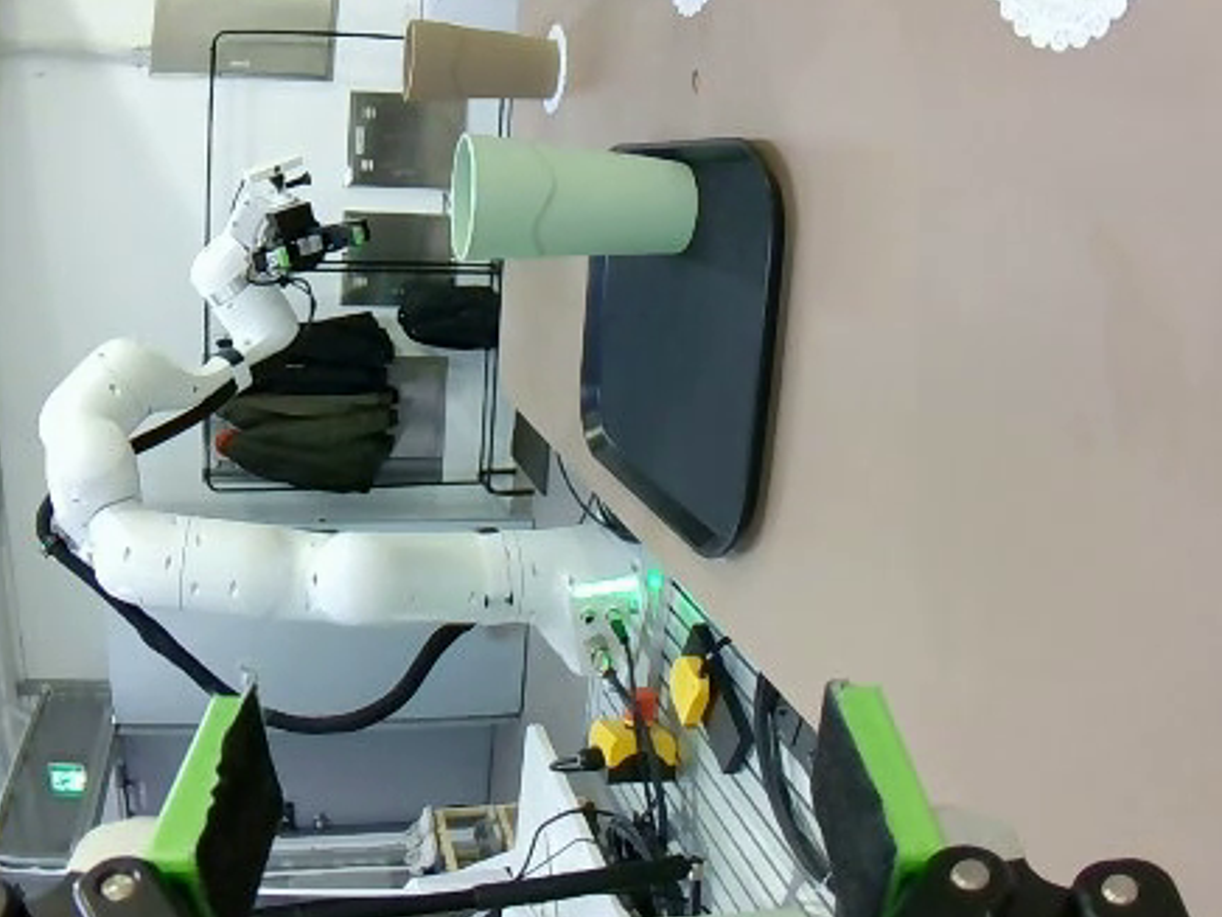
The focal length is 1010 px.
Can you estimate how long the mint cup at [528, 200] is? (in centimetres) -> 17.1 centimetres
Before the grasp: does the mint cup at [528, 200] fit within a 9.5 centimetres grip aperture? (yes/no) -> yes
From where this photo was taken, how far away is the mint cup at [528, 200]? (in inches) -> 25.0 inches
